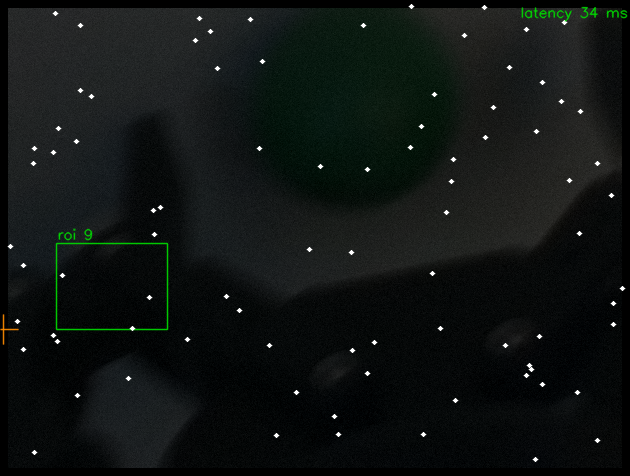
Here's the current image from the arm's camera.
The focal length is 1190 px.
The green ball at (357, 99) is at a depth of 0.220 metres.
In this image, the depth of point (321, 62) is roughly 0.222 metres.
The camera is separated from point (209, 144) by 0.268 metres.
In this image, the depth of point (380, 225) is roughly 0.289 metres.
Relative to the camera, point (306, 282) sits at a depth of 0.297 metres.
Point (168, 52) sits 0.252 metres from the camera.
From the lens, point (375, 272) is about 0.298 metres away.
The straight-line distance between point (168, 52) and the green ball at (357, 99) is 0.052 metres.
